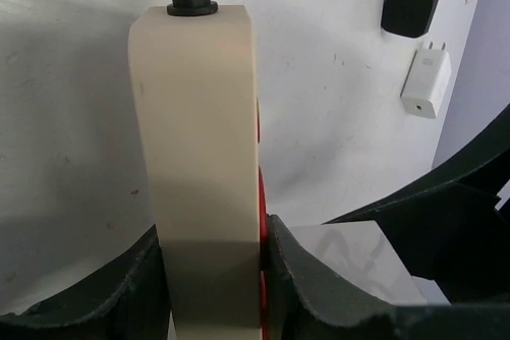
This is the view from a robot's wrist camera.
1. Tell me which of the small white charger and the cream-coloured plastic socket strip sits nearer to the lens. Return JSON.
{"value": "cream-coloured plastic socket strip"}
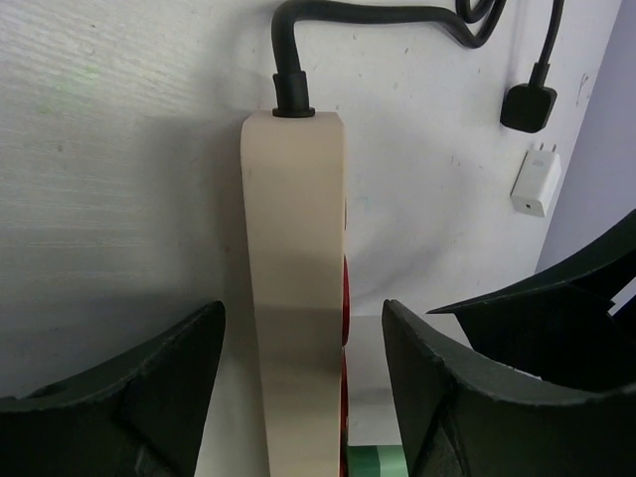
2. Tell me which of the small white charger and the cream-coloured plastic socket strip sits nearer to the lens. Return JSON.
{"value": "cream-coloured plastic socket strip"}
